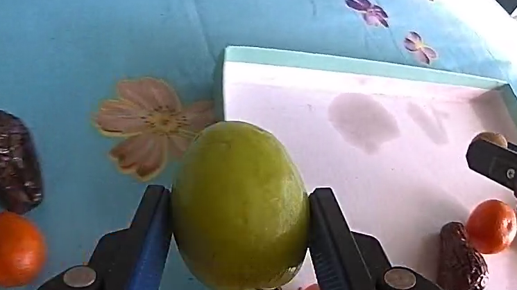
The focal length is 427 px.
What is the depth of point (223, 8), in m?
0.337
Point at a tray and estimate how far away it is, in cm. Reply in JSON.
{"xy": [364, 69], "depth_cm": 30.5}
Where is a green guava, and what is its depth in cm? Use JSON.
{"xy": [239, 217], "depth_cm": 10.2}
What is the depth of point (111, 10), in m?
0.300
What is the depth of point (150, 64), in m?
0.282
